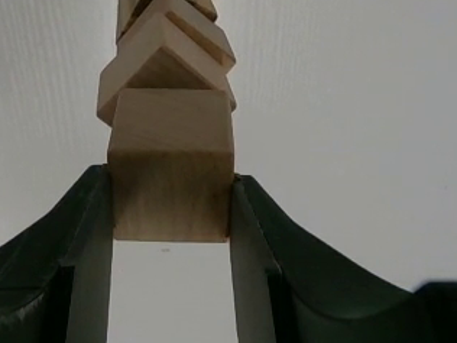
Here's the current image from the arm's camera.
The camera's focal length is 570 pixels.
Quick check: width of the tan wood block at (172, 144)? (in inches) 1.2 in
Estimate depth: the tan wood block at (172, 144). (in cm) 13.6 cm
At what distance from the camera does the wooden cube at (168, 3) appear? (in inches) 7.6 in
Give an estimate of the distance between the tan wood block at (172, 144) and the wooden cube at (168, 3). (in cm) 7.1 cm
